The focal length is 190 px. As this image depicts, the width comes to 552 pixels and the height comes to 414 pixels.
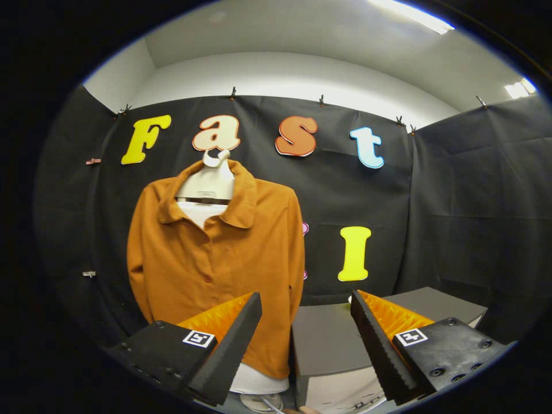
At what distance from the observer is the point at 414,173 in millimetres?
869

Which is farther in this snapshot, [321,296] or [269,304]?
[321,296]

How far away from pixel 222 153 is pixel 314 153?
55.3cm

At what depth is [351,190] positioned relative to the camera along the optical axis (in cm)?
85.4

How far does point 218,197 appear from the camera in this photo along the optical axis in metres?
0.395

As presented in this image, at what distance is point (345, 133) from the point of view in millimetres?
879

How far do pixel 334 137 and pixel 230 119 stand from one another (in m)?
0.531

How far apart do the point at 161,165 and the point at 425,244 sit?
1399mm

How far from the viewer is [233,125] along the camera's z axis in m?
0.822

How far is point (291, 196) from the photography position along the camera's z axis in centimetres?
41.1

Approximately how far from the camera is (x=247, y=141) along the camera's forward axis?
2.696 feet

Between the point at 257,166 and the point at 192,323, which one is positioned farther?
the point at 257,166

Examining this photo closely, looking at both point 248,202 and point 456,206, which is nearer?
point 248,202

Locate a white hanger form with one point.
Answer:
(207, 185)

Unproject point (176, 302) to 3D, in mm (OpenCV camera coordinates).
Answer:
(-234, 234, 326)

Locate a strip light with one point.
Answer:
(410, 15)

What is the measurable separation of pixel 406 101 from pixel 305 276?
69.06 inches

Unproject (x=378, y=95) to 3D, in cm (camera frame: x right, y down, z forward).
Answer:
(73.0, -101.0, 104.5)

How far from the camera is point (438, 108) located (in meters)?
1.165
